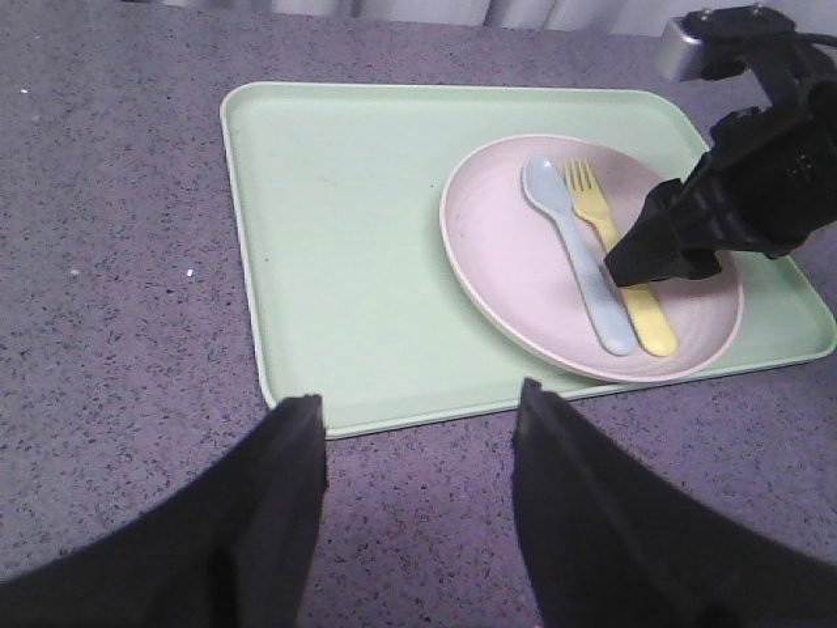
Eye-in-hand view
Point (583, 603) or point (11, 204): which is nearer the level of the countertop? point (11, 204)
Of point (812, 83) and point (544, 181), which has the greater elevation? point (812, 83)
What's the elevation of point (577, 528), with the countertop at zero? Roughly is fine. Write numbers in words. two hundred eighteen millimetres
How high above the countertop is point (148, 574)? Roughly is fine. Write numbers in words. two hundred twenty-eight millimetres
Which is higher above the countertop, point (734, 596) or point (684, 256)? point (734, 596)
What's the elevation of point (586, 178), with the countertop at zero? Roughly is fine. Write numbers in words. fifteen millimetres
